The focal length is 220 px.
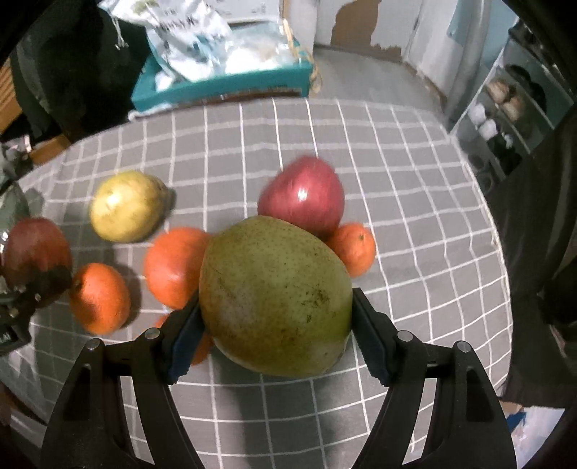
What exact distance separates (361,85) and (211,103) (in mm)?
939

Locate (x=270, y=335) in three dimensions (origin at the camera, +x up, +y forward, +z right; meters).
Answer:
(-0.039, 0.078, -0.003)

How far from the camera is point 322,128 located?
0.764 ft

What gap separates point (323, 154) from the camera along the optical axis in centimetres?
22.8

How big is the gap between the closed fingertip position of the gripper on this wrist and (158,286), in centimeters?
8.2

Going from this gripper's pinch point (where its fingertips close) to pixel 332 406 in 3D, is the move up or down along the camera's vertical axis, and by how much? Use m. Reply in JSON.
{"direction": "down", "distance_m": 0.103}

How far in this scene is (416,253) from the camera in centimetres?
18.9

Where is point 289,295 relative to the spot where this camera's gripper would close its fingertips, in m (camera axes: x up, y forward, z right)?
(0.014, -0.049, 0.003)

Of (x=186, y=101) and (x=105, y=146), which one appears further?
(x=186, y=101)

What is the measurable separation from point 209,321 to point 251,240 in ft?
0.131

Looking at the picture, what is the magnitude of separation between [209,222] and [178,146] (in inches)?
3.98

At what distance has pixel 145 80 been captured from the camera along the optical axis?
0.324 m

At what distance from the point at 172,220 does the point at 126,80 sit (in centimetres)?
51.0

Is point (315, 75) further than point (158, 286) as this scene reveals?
Yes

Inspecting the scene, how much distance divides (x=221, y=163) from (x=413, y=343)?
22.2 cm

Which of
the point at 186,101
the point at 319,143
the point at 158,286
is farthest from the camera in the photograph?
the point at 186,101

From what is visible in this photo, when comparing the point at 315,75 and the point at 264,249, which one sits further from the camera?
the point at 315,75

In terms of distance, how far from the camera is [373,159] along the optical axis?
0.229 m

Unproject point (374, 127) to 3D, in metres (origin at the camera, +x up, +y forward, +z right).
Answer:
(0.132, 0.236, 0.119)

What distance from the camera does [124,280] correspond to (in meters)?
0.175

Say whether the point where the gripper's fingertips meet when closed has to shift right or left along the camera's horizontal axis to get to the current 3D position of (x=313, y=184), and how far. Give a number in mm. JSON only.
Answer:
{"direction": "right", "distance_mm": 22}

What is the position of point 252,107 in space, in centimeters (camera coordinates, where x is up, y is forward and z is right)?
(14.4, 22.4, -3.0)

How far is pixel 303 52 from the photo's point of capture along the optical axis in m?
0.298

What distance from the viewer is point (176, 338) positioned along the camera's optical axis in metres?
0.069

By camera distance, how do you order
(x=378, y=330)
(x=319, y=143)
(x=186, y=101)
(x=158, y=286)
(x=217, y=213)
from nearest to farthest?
(x=378, y=330), (x=158, y=286), (x=217, y=213), (x=319, y=143), (x=186, y=101)

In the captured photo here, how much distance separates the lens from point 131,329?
158 millimetres

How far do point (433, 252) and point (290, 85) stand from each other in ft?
1.199
